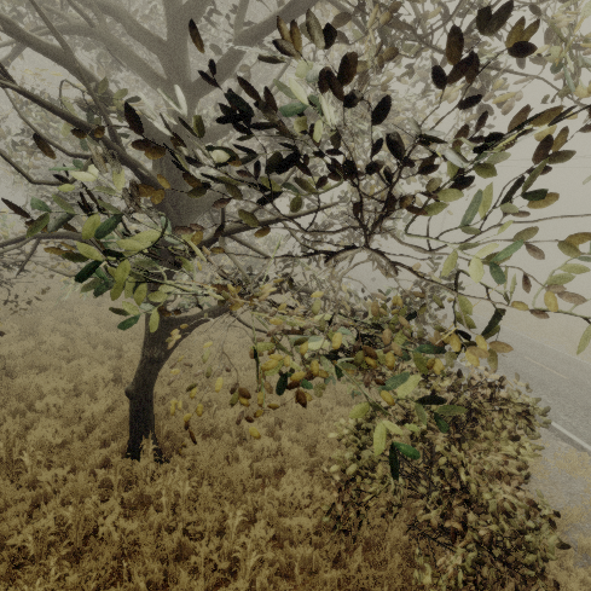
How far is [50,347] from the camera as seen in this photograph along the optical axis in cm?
1080

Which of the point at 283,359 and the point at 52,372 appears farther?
the point at 52,372

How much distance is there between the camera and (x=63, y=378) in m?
8.82

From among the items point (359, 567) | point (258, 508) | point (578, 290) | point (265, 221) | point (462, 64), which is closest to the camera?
point (462, 64)

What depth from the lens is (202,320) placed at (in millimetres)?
6779

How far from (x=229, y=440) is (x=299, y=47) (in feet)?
24.2

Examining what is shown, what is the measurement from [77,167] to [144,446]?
5639 millimetres

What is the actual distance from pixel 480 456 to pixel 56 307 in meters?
15.3

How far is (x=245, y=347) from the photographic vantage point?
1270cm

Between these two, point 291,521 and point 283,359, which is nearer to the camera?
point 283,359

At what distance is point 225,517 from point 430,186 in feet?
17.9

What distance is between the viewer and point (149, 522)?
549 centimetres

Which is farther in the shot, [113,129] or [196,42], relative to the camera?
[113,129]

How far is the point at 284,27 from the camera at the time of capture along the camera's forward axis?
5.95 feet

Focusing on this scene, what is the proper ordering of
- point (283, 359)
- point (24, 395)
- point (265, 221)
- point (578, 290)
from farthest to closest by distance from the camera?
point (578, 290)
point (24, 395)
point (265, 221)
point (283, 359)

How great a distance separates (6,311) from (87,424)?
8.64 meters

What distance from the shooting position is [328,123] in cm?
200

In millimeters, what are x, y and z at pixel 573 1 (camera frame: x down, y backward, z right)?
(-2255, -3146, 2157)

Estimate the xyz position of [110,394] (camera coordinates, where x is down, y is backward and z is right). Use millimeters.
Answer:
(2254, -8598, -4135)

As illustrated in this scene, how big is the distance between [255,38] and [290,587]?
24.1 feet

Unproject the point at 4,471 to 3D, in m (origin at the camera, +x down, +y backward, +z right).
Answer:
(2.87, -6.13, -4.69)
